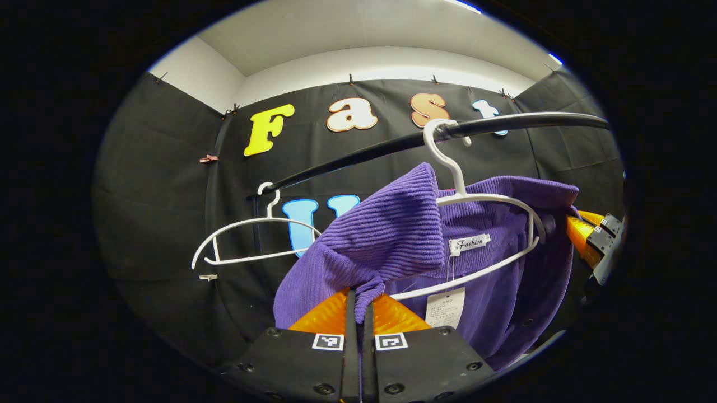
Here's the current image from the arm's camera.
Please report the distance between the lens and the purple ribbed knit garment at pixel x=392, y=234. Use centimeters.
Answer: 11.2 cm
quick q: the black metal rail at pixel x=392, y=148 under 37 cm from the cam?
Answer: Yes
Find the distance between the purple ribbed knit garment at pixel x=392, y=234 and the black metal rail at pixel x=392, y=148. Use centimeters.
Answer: 11.8 cm
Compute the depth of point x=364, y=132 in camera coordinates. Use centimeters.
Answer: 71.4 cm
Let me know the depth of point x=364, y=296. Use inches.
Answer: 4.4 in
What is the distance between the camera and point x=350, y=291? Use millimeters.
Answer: 119 mm
